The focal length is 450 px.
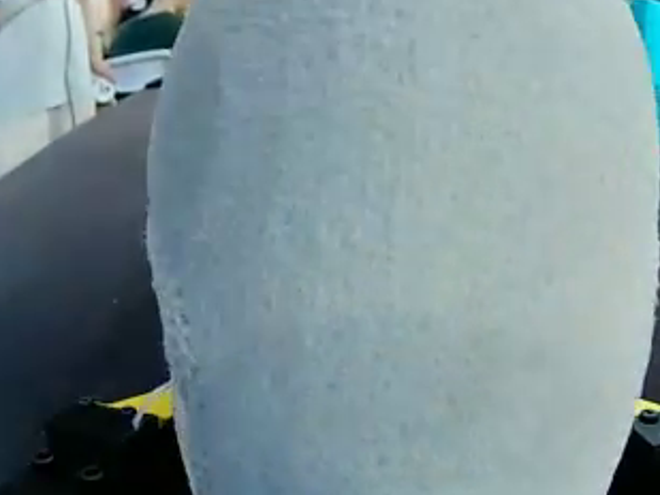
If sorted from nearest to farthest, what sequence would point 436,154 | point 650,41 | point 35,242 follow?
point 436,154 < point 35,242 < point 650,41

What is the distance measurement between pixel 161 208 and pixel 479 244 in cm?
3.8

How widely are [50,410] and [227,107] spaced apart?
152 mm

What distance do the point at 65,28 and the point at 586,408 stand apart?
3.910ft

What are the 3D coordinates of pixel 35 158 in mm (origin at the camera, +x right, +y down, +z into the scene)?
(-351, -96, 441)

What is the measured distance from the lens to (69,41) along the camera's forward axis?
0.882 m

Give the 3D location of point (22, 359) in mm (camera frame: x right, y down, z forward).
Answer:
(-137, 50, 160)

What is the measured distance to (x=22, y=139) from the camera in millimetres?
806

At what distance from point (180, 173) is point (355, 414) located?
0.109 feet

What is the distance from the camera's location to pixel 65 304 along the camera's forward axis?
196 mm

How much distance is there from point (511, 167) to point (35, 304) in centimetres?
23.4

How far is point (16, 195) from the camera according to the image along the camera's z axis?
33.9 centimetres

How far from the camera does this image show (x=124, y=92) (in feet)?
5.332

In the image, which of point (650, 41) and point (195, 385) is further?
point (650, 41)

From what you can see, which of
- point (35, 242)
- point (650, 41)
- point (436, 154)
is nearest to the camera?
point (436, 154)

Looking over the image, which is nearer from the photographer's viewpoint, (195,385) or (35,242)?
(195,385)

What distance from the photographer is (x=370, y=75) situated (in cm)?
4.1

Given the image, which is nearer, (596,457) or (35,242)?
(596,457)

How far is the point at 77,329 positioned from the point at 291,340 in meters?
0.174

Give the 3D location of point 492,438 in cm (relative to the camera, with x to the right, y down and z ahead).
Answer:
(1.7, 2.2, 4.5)

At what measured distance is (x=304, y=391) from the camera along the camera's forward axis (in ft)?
0.150

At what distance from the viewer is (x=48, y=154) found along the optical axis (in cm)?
44.9

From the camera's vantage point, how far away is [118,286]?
8.12 inches
